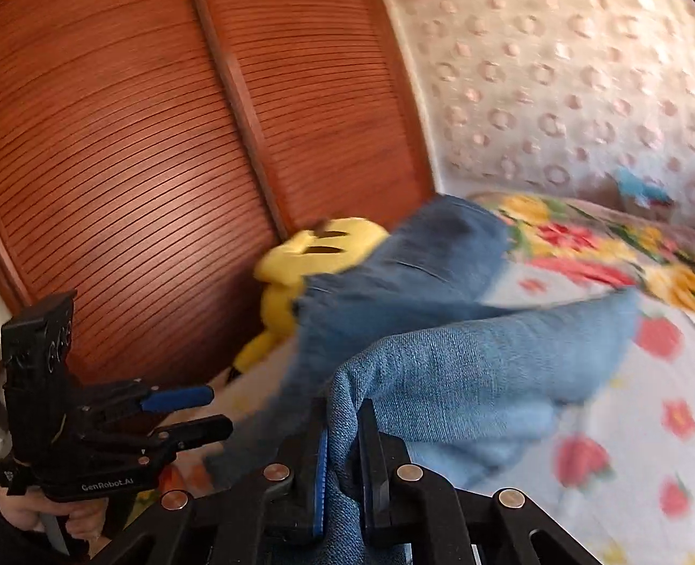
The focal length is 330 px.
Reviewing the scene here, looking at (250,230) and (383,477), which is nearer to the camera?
(383,477)

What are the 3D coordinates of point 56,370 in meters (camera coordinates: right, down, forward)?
(-0.156, 0.041, 0.121)

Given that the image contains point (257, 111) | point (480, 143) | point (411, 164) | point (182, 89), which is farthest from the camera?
point (480, 143)

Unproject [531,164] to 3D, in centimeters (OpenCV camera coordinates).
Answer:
(112.5, -76.4, 173.7)

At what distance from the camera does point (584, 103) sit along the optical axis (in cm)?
128.9

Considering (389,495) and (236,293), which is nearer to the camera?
(389,495)

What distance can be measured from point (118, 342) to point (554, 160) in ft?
7.208

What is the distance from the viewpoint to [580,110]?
132.8cm

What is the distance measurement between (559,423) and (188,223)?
0.791 metres

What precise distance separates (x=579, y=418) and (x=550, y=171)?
1.956 m

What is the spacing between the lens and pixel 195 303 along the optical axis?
76.1cm

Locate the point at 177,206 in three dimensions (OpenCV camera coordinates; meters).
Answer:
(-0.394, -0.188, 0.694)

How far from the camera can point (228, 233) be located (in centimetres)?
80.1

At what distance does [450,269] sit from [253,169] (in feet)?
2.150

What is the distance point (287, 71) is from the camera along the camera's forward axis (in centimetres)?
79.5

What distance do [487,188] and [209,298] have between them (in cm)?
193.8

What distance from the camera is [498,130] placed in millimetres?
1776

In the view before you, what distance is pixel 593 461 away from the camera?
17.7cm

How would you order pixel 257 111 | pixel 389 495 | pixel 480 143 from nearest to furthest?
pixel 389 495 → pixel 257 111 → pixel 480 143

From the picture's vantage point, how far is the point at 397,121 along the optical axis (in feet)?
3.755

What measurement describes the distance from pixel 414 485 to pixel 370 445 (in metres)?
0.021

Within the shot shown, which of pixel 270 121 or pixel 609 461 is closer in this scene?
pixel 609 461

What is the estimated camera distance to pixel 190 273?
744mm
